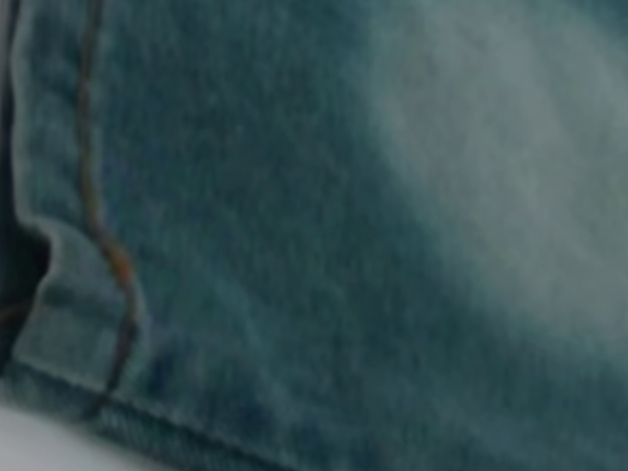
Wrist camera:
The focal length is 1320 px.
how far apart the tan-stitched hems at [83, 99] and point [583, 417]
13.0 cm.
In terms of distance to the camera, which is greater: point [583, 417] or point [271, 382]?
Point [583, 417].
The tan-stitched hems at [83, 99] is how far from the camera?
20.9 cm.
